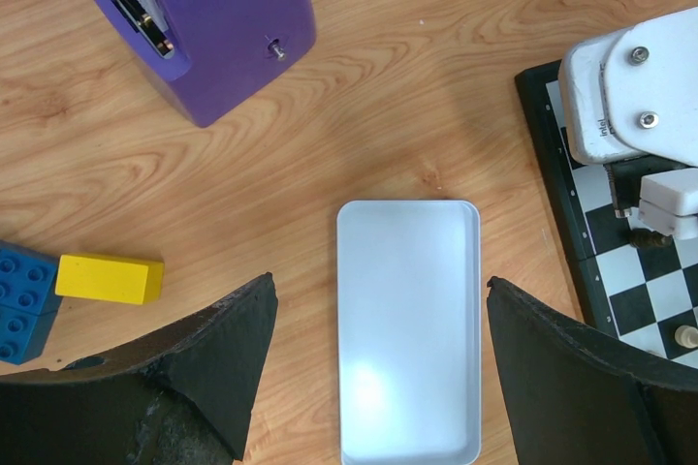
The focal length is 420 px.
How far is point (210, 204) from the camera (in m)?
0.283
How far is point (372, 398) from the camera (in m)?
0.298
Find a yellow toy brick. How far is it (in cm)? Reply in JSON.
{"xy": [96, 276], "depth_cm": 24.9}
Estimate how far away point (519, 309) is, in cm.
11.7
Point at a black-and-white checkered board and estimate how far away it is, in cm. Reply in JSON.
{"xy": [659, 285], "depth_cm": 31.1}
